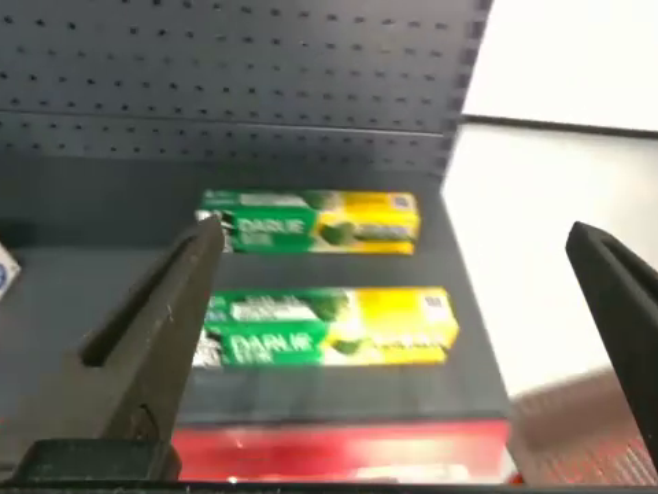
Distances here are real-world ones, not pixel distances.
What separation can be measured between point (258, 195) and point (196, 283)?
0.311 m

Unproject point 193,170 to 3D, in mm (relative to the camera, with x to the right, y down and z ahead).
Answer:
(-150, -86, 517)

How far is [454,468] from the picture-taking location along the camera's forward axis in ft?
1.152

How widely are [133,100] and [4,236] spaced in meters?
0.175

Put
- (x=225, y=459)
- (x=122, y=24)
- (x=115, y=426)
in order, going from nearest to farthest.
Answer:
(x=115, y=426) < (x=225, y=459) < (x=122, y=24)

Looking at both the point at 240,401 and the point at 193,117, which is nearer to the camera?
the point at 240,401

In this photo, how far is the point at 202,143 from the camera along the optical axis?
0.508 meters

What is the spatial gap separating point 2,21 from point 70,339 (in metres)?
0.295

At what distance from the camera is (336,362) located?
34.0 centimetres

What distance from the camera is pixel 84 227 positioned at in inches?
17.59

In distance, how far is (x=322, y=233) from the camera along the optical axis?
0.409m

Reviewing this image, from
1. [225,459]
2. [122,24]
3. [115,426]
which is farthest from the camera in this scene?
[122,24]

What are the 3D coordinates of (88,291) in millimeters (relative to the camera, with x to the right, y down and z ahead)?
(-198, 37, 388)

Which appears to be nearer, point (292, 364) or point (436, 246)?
point (292, 364)

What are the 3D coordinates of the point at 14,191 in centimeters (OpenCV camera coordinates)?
(-31.9, -5.7, 48.2)

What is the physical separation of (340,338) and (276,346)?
4.6 cm

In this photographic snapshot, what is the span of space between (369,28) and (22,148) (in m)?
0.392

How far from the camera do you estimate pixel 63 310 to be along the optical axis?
372mm

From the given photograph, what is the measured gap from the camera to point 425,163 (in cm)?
53.3

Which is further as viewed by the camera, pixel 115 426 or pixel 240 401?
pixel 240 401

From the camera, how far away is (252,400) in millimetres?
320

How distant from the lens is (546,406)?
38.4cm

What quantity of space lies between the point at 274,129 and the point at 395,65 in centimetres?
14.6
